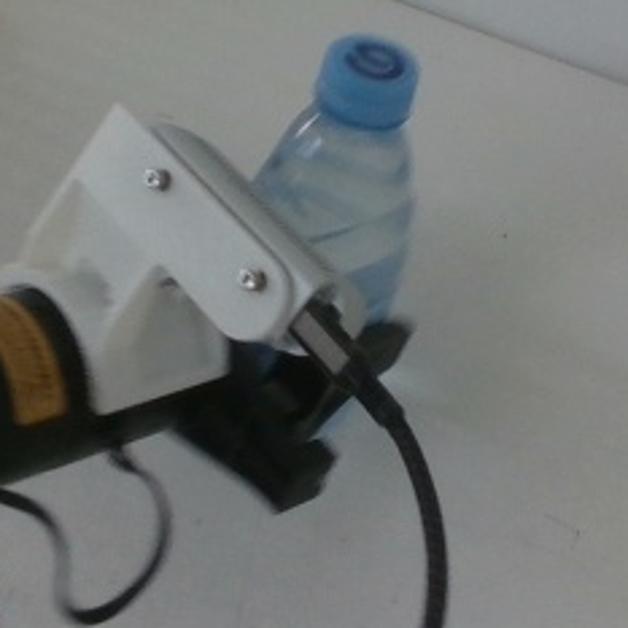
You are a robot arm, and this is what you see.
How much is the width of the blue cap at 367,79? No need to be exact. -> Looks like 1 inch.
